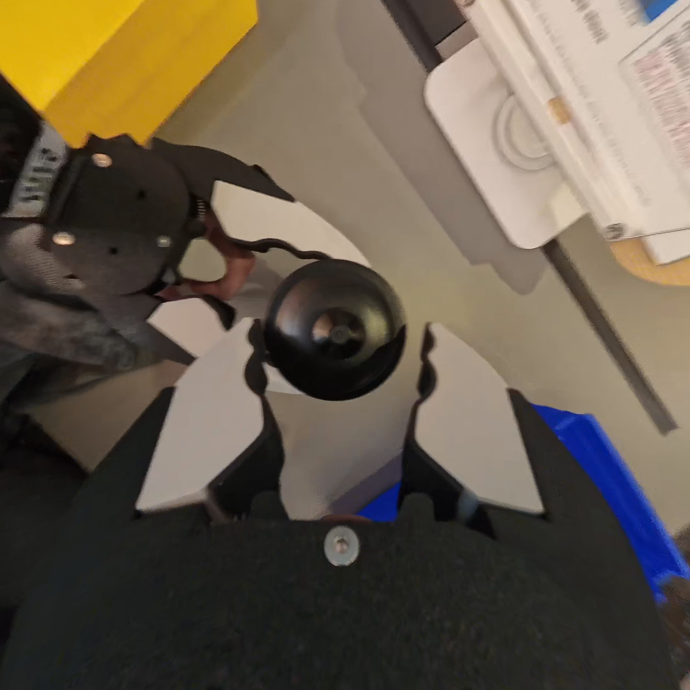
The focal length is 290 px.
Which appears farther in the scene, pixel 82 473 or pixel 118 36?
pixel 82 473

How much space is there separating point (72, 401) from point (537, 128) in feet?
1.65

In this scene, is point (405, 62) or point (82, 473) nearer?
point (405, 62)

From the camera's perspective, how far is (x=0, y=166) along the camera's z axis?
0.292 ft

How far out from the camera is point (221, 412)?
0.08m

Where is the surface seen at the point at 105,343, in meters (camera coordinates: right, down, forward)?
(-0.210, -0.001, 0.254)

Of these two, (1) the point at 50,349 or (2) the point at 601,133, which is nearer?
(2) the point at 601,133

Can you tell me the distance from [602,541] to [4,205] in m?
0.20

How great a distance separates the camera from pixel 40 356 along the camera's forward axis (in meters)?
0.29

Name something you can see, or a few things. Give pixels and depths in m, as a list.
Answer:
- black lid (334,330): 0.121 m

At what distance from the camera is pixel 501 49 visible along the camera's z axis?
194 millimetres

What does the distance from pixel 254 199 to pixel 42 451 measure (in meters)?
0.40

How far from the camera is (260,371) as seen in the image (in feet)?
0.33

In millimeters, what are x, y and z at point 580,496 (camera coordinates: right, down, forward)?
(49, 32, 60)

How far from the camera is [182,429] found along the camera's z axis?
7.4 cm

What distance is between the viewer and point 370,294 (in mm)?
127

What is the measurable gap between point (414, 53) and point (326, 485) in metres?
0.50

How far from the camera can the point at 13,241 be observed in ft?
0.59
